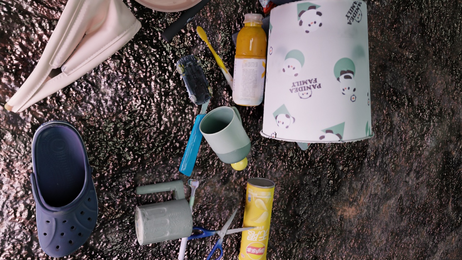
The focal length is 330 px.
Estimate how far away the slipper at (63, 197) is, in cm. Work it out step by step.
Edges: (55, 121), (72, 252)
True size across the view: about 23.6 cm
Apparent size = sqrt((72 - 55)^2 + (252 - 121)^2) = 132 px
Distance = focal length * true size / apparent size = 330 * 23.6 / 132 = 59.0 cm
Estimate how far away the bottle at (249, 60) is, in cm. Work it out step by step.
Edges: (253, 13), (246, 106)
True size across the view: about 19.8 cm
Apparent size = sqrt((253 - 246)^2 + (106 - 13)^2) = 93 px
Distance = focal length * true size / apparent size = 330 * 19.8 / 93 = 70.3 cm
